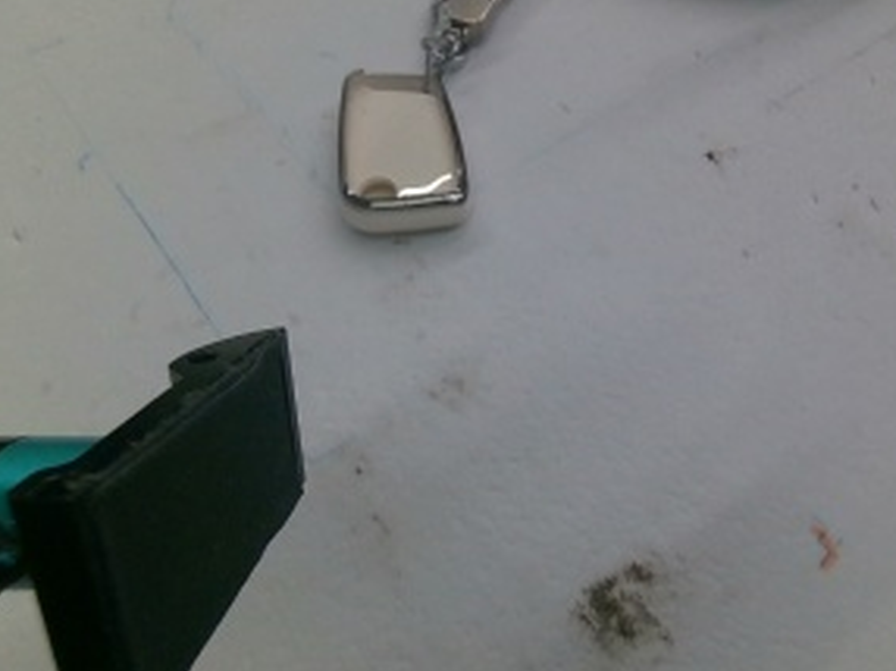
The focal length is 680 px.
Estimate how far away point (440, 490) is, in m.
0.176
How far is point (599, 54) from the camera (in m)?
0.273
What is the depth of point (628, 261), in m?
0.218
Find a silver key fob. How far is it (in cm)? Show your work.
Position in the image: (405, 167)
Endpoints: (343, 153), (462, 153)
Apparent span = 462 - 343 = 119 px
Physical span ≈ 3.8 cm
Distance from the camera = focal length * physical span / apparent span = 680 * 3.8 / 119 = 21.7 cm
